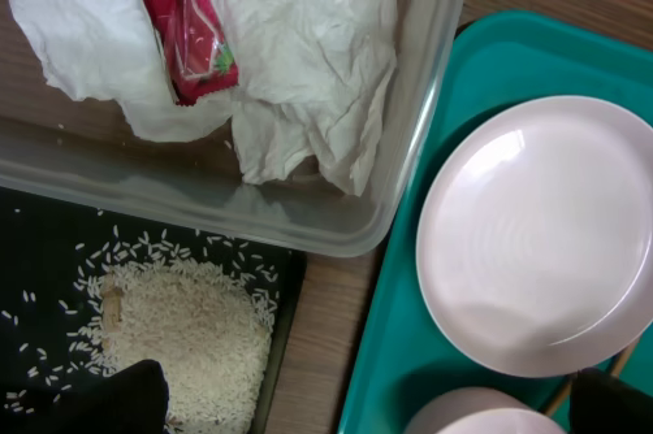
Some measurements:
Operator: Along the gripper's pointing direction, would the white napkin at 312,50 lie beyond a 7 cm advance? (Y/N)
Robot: Y
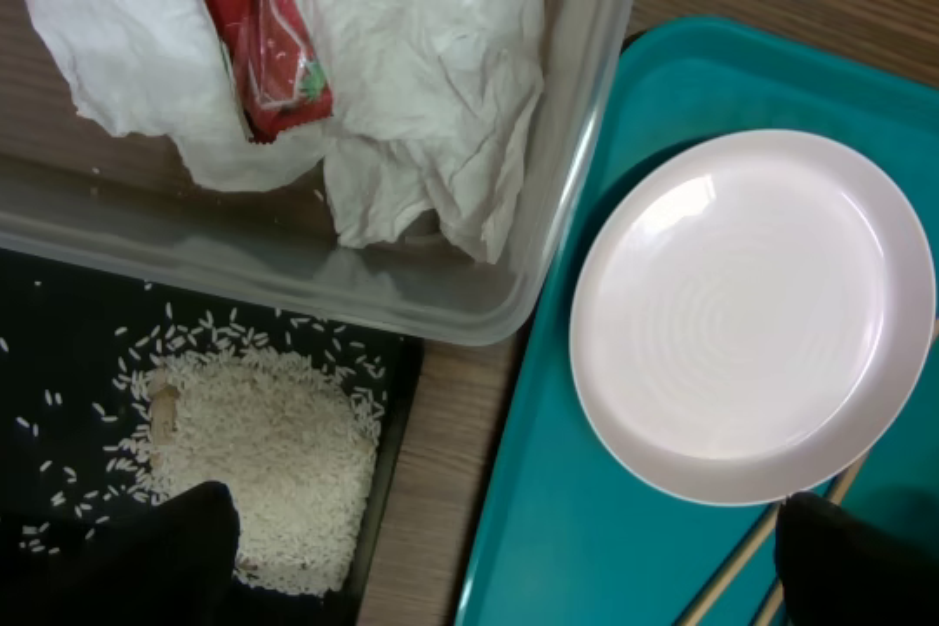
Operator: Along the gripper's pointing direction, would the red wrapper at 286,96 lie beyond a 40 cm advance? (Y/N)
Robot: N
